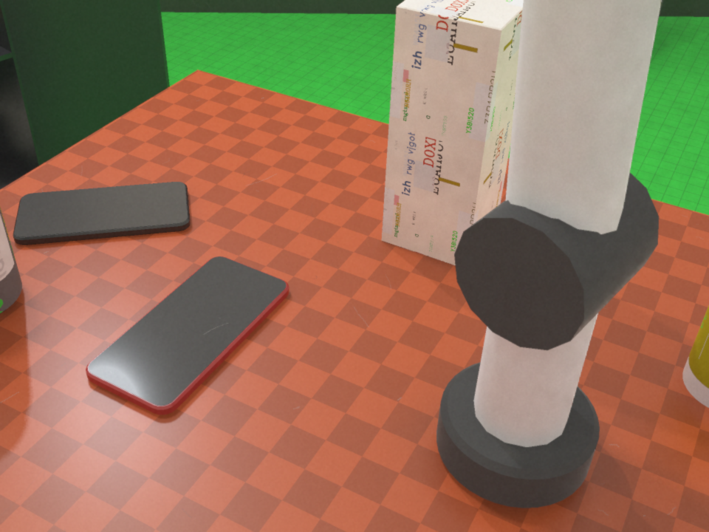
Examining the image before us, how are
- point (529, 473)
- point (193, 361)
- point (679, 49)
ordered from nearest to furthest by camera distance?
point (529, 473) < point (193, 361) < point (679, 49)

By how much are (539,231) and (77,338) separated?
1.187 ft

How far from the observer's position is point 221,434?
1.732 feet

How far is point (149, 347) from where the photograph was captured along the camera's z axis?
57.6 cm

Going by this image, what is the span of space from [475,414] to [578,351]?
0.286 ft

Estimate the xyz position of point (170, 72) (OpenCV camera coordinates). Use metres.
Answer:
(-0.677, -0.715, 3.040)

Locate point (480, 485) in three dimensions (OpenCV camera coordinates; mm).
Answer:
(74, 130, 487)

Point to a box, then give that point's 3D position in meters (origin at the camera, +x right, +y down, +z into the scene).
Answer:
[448, 119], at (0.069, -0.107, 0.600)

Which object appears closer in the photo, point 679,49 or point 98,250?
point 98,250

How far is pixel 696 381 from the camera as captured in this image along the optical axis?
0.560m

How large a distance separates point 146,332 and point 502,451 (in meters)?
0.265

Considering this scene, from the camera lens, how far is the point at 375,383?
1.861ft

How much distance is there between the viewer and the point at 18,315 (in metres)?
0.610

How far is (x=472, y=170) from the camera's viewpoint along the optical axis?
614mm

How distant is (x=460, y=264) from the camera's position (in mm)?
424

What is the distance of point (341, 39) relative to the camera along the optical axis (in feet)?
10.892

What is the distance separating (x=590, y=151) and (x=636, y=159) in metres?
2.435

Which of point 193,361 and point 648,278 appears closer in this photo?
point 193,361
